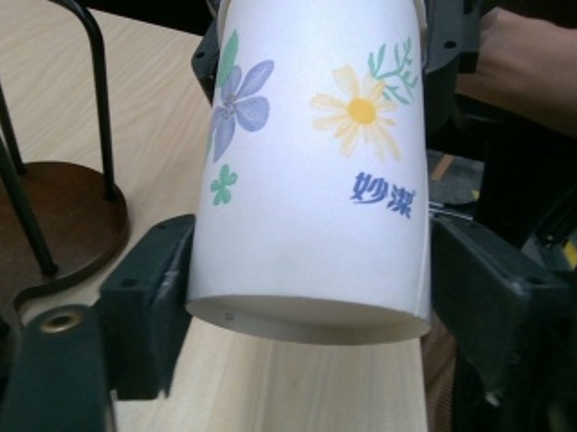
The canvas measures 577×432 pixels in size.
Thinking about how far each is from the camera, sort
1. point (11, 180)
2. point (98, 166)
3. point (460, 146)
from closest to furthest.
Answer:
point (11, 180), point (98, 166), point (460, 146)

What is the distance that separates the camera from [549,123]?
0.32m

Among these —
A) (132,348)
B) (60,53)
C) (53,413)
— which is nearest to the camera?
(53,413)

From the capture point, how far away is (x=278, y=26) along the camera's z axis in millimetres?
78

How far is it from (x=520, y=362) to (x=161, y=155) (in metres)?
0.29

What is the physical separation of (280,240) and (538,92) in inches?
11.86

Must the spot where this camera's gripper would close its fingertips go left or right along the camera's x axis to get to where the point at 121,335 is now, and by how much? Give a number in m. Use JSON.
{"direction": "left", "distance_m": 0.034}

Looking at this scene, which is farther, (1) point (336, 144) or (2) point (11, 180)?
(2) point (11, 180)

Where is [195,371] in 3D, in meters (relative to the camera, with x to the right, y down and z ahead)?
(-0.047, 0.079, 0.196)

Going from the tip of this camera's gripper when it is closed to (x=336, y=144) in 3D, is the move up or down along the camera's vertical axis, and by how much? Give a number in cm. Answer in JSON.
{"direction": "up", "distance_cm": 2.0}

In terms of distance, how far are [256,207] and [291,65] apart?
2.8cm

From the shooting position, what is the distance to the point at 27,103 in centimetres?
32.9

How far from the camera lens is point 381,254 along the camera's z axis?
65mm

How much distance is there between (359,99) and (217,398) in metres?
0.17

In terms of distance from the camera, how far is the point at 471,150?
1615 millimetres

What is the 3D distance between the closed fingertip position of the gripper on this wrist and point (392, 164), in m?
0.05

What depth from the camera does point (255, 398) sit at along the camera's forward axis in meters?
0.19

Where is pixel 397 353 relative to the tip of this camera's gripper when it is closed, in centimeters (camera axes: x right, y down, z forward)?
(5.7, 7.2, 11.4)

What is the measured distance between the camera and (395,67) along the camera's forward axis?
0.262 feet

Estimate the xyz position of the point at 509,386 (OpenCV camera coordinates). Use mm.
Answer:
(37, 28, 66)

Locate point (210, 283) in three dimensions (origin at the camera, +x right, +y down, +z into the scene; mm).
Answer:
(-14, 12, 70)

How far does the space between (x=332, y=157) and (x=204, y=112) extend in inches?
13.01

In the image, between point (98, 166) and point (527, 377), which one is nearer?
point (527, 377)

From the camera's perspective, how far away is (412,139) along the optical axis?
8.3 cm

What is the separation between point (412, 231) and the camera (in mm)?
70

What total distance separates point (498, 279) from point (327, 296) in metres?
0.03
